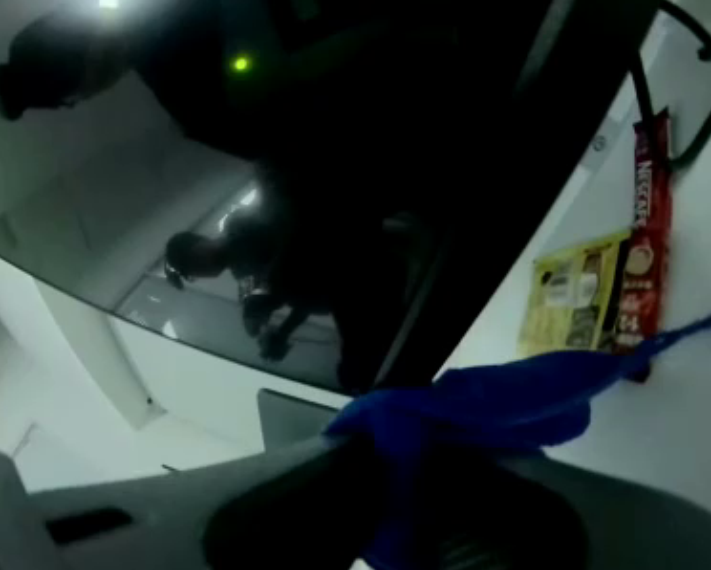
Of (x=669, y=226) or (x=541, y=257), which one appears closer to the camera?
(x=669, y=226)

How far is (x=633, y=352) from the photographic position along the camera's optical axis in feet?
0.321

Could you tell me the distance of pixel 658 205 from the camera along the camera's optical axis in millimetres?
100

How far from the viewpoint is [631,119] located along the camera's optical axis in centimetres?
12.3

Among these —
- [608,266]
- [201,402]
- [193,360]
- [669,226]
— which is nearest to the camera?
[669,226]

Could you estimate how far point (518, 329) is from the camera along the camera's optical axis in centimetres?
22.3

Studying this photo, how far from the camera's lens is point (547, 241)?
8.12 inches

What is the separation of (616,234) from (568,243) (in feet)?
0.156

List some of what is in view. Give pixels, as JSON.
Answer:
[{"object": "glossy screen", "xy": [190, 92]}, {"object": "cloth", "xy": [507, 398]}]

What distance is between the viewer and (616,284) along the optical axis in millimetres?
122

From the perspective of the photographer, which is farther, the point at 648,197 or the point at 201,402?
the point at 201,402

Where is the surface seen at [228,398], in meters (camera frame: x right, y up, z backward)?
(-0.461, -0.399, -0.978)

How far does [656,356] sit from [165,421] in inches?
68.97

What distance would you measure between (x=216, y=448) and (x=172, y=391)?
15.20 inches

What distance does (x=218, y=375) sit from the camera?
2.933ft

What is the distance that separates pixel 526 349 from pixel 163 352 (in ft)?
3.541

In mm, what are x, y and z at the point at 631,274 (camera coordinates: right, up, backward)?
(145, 7, -112)

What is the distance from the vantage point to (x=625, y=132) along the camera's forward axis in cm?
12.8
